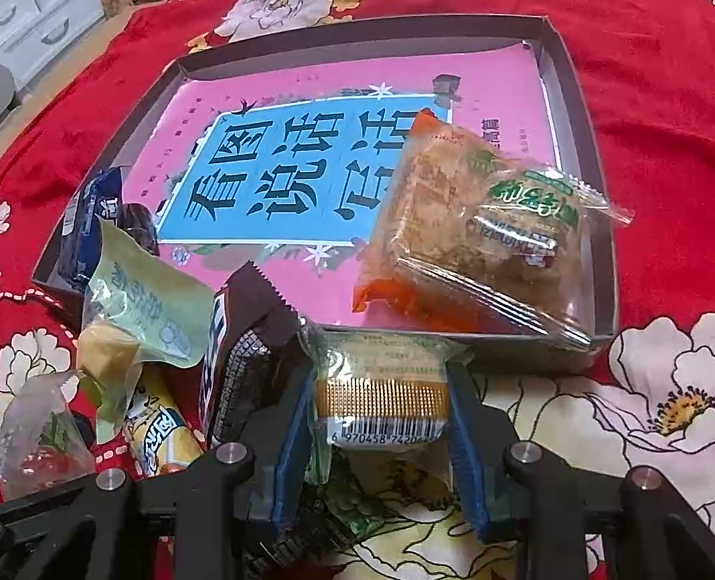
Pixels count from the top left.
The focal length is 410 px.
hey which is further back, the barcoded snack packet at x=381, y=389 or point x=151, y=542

The barcoded snack packet at x=381, y=389

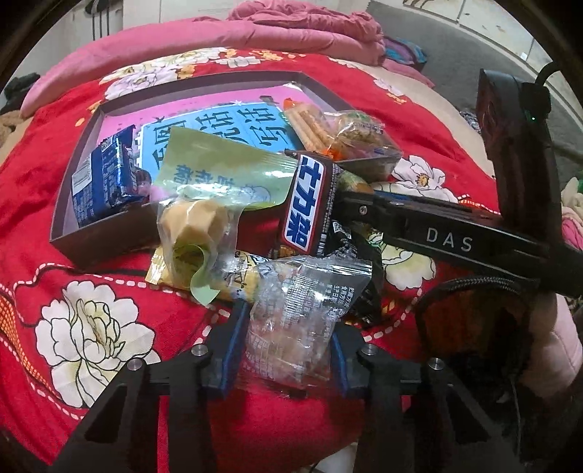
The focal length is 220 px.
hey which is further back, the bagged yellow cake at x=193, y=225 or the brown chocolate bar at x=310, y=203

The brown chocolate bar

